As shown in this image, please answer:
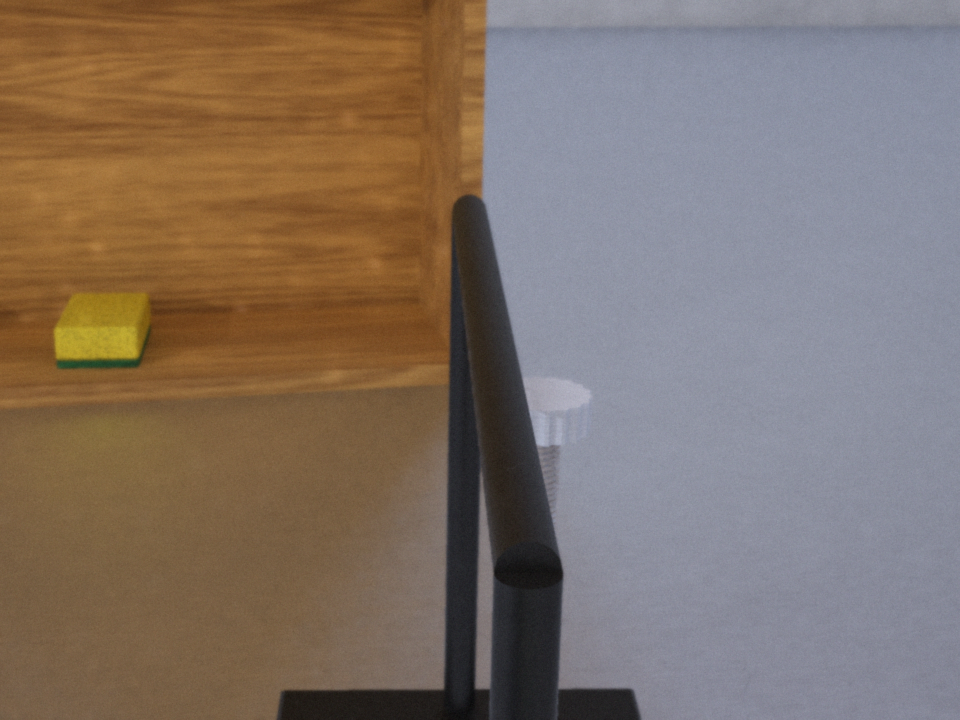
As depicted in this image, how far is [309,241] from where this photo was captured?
46.97 inches

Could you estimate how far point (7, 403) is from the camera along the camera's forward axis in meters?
1.02

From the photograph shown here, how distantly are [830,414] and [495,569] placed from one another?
0.79 metres

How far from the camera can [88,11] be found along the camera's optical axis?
3.609 ft

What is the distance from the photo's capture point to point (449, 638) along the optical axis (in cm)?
64.7

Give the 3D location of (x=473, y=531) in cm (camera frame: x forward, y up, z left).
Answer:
(63.0, -7.2, 0.3)

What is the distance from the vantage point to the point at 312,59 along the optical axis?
114.7cm

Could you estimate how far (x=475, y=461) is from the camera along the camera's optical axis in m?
0.62

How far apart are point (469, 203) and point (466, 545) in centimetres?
14.9

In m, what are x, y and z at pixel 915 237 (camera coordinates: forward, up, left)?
(1.545, 0.127, -0.450)

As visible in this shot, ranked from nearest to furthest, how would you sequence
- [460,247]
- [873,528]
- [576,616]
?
[460,247], [576,616], [873,528]

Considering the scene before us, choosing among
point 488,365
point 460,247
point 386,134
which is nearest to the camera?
point 488,365

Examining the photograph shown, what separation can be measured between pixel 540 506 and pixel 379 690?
1.254ft

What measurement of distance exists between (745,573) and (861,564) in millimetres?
68

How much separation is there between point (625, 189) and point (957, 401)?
2.335 ft

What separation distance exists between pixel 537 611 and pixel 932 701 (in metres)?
0.46

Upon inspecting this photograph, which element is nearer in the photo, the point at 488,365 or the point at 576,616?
the point at 488,365

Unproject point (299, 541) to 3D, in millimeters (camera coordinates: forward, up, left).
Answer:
(842, -102, 102)

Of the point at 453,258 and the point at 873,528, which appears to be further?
the point at 873,528

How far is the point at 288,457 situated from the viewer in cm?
95.6

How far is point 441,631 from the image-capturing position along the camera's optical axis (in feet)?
2.46

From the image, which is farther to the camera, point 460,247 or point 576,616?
point 576,616

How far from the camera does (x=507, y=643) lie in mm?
296
